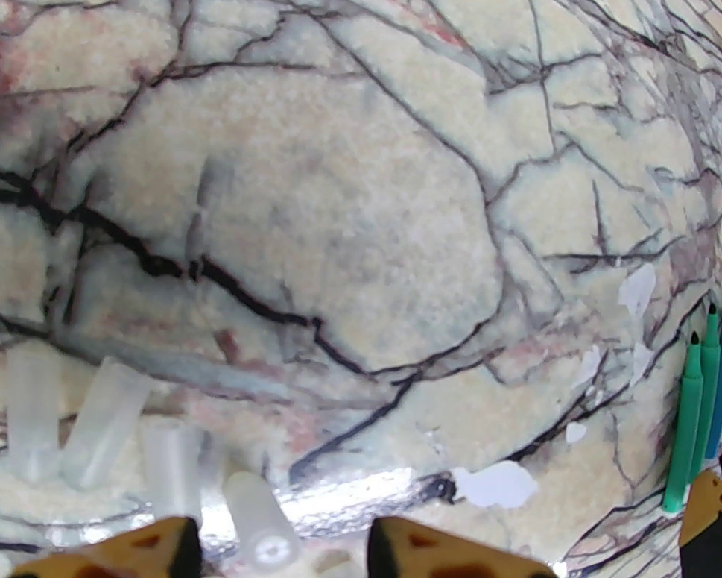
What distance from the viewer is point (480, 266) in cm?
17.1

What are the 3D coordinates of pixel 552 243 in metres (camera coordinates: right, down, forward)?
(0.076, -0.018, 0.185)

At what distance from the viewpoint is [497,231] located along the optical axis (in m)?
0.173

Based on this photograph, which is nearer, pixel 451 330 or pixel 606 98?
pixel 451 330

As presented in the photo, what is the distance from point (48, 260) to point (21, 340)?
0.024 meters

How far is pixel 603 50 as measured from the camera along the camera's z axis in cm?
19.8

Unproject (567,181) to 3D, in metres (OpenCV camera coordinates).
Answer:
(0.086, -0.043, 0.187)

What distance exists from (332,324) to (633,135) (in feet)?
0.588

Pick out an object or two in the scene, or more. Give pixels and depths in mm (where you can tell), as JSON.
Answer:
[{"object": "table", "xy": [330, 150], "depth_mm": 145}, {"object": "loose cap", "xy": [262, 523]}]

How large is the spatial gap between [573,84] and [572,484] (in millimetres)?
179

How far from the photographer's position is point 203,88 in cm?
12.9

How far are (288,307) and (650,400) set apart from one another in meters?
0.207

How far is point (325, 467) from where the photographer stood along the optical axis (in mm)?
153

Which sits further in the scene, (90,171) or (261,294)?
(261,294)

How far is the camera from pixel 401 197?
15.6 centimetres

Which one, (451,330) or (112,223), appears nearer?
(112,223)

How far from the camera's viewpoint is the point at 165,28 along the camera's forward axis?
0.402 feet

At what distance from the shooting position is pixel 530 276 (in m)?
0.181
